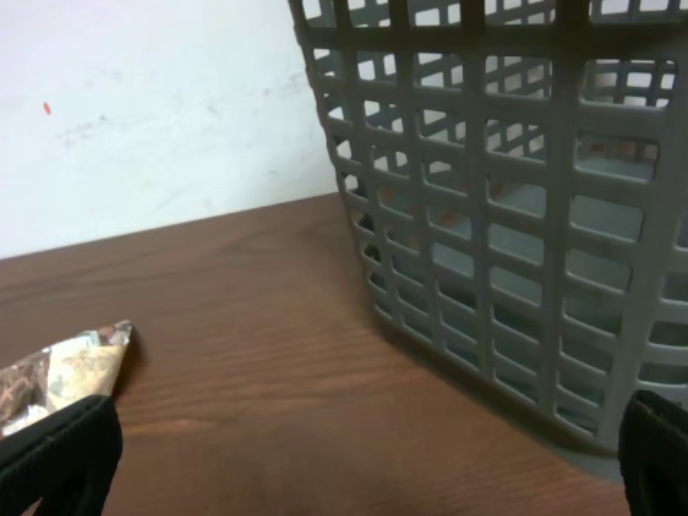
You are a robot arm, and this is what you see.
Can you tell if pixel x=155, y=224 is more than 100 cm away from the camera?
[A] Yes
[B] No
B
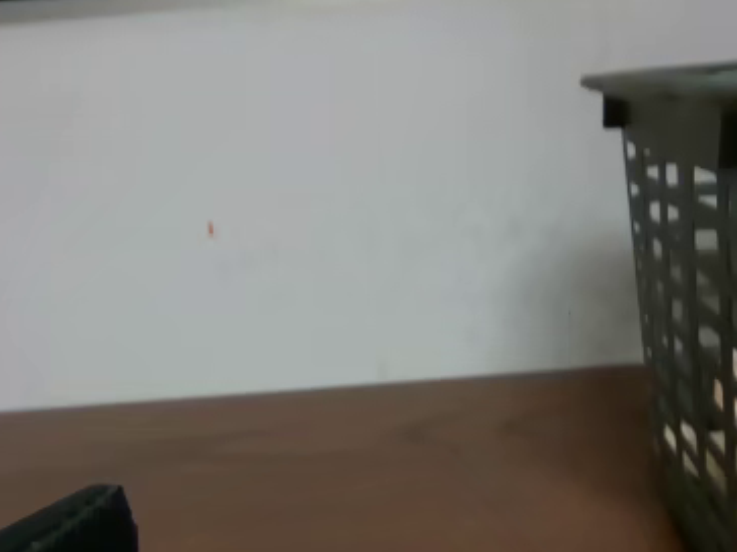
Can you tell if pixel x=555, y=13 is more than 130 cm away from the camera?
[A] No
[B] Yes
A
